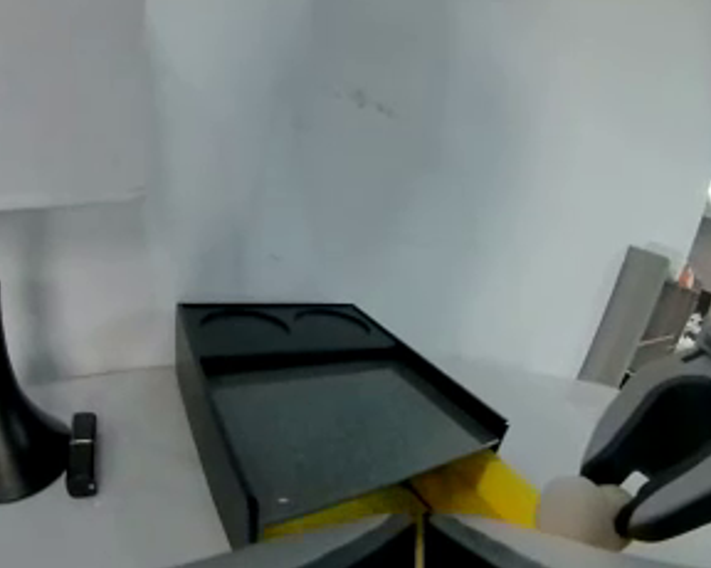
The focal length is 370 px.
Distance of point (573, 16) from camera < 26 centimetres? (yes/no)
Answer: no
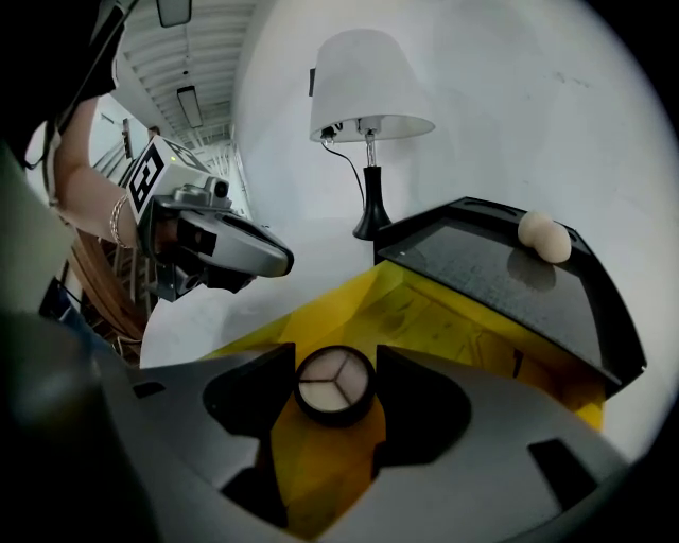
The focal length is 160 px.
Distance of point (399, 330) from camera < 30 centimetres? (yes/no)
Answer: yes
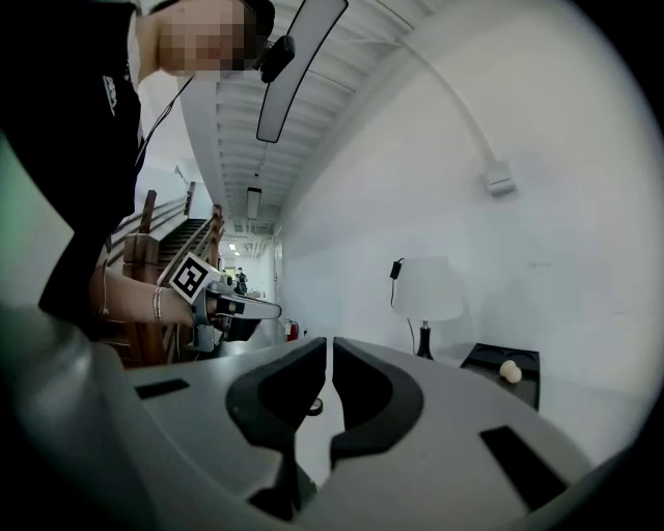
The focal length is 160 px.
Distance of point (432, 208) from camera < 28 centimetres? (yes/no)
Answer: no
